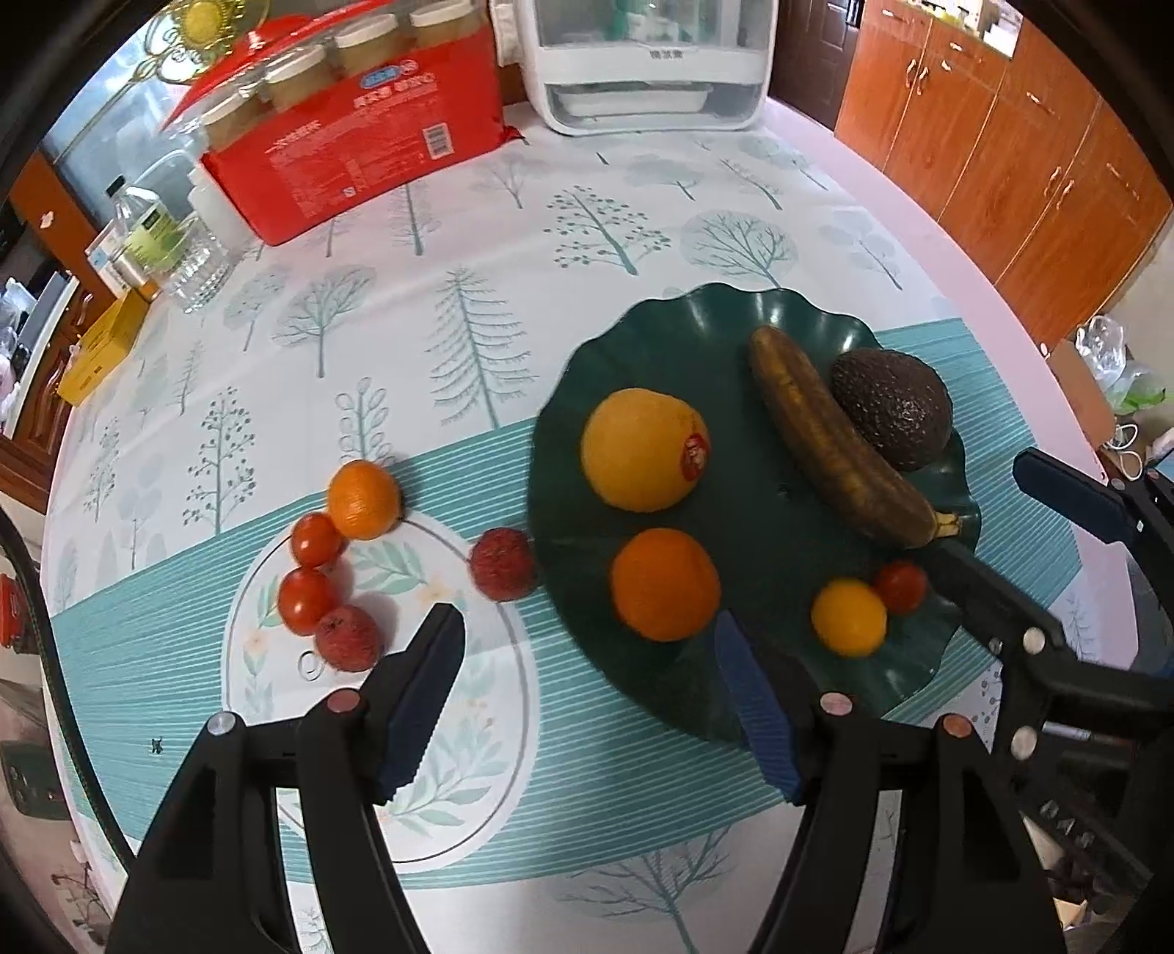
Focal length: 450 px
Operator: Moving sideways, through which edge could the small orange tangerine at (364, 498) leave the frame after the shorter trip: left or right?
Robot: left
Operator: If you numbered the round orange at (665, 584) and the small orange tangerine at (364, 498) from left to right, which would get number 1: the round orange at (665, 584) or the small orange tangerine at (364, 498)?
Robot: the small orange tangerine
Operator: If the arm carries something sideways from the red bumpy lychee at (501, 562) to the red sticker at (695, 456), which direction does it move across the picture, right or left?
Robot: right
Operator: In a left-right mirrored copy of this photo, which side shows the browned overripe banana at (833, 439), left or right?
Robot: left
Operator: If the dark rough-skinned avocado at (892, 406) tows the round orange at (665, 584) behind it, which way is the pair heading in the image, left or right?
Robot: right
